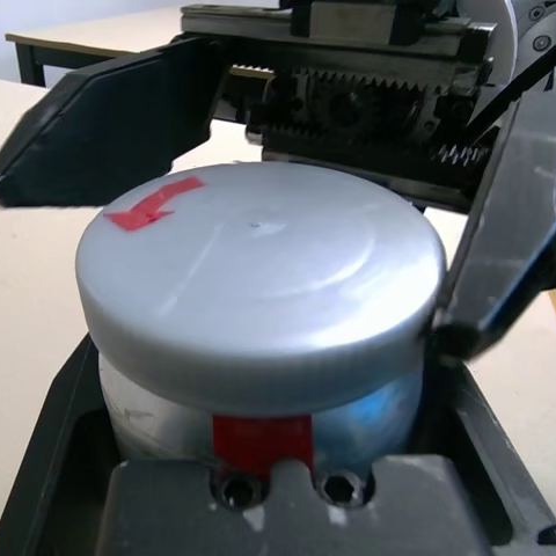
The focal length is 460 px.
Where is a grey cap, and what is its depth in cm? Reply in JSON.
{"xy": [277, 292], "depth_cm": 6.5}
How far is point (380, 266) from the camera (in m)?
0.070
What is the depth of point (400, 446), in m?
0.075
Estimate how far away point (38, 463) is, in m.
0.070
